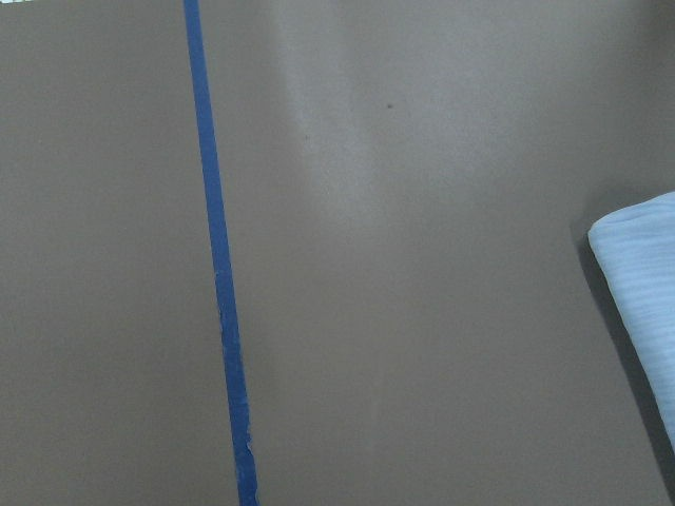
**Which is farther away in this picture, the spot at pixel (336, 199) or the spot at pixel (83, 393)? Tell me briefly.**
The spot at pixel (336, 199) lies farther out.

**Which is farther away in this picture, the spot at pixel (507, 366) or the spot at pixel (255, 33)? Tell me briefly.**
The spot at pixel (255, 33) lies farther out.

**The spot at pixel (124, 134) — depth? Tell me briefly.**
30.7cm from the camera.

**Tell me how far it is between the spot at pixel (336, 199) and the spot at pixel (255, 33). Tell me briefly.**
It comes to 13.5cm.

